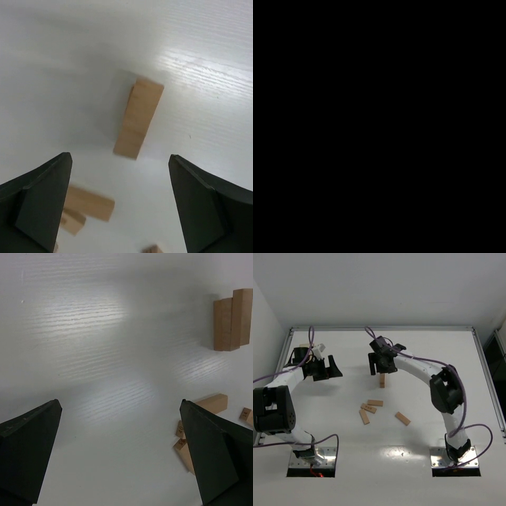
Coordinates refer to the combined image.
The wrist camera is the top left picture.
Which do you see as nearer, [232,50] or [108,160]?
[232,50]

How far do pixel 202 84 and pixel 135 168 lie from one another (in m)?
0.120

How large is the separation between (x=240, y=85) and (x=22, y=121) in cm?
24.0

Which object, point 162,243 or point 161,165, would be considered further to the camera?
point 162,243

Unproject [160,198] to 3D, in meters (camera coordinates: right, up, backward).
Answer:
(0.043, -0.089, -0.259)

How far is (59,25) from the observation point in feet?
0.663

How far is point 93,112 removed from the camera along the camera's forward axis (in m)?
0.229

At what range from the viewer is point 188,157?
23.8cm

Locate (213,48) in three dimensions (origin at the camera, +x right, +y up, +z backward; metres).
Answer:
(0.084, 0.075, -0.200)

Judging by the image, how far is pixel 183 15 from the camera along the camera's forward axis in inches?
7.59

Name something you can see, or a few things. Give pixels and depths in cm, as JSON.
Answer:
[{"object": "upright wood block tower", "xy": [138, 118], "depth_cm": 18.4}]

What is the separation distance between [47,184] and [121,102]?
13.7 centimetres

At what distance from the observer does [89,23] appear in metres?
0.200

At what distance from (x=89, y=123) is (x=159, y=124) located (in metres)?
0.077

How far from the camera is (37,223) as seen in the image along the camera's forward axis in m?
0.089

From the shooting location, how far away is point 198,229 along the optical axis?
92 mm

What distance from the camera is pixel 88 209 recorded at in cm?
25.6
